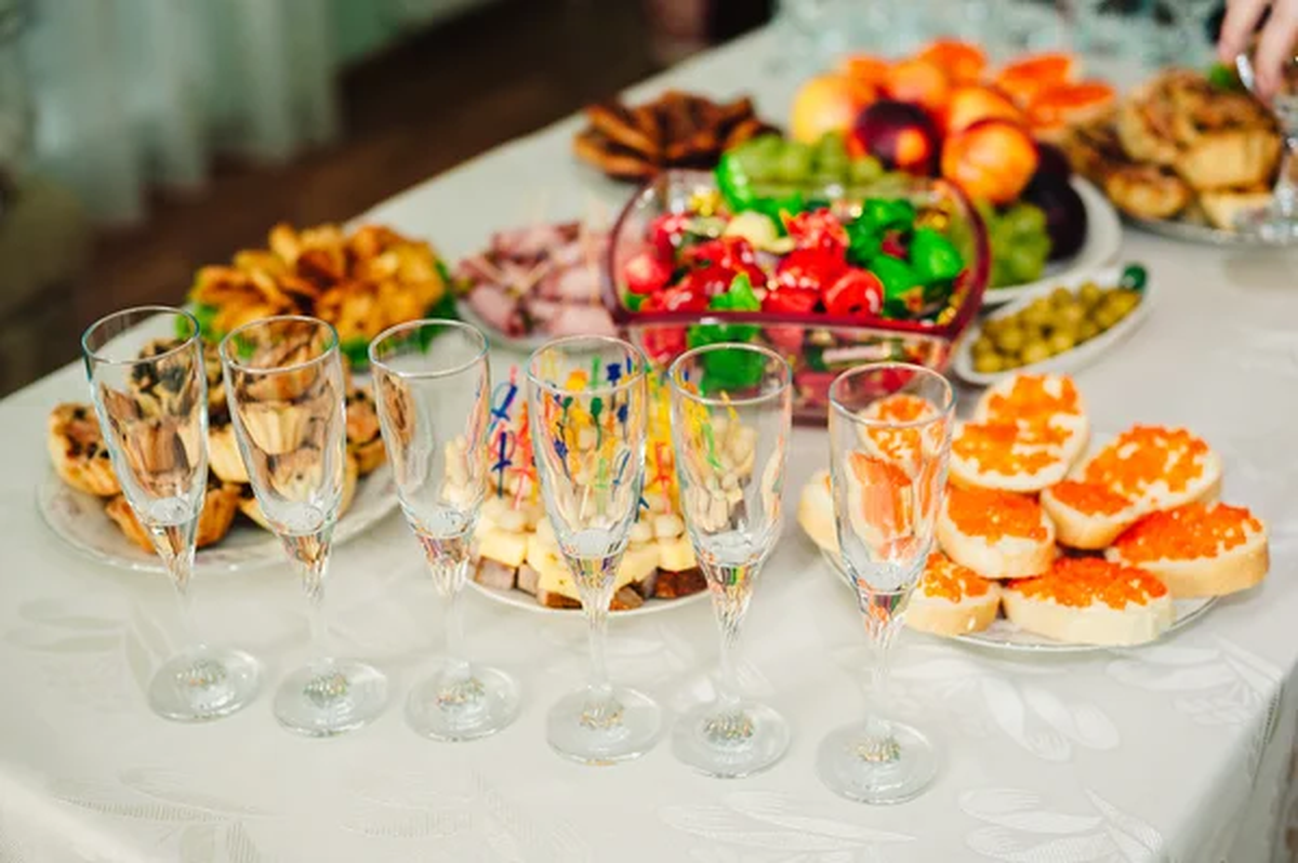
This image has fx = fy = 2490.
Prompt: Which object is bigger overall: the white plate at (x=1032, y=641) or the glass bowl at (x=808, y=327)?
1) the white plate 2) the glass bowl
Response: 2

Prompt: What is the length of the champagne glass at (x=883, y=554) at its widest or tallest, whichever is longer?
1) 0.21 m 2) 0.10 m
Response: 1

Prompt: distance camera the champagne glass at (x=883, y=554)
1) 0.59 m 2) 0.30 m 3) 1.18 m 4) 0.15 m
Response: 3

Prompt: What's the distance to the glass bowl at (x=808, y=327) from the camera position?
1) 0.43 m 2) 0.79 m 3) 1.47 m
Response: 3

